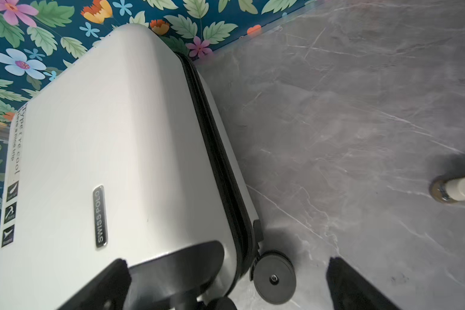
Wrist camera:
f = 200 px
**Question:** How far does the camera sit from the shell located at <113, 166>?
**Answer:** About 20.4 cm.

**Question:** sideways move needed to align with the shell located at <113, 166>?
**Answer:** Left 11.1 cm.

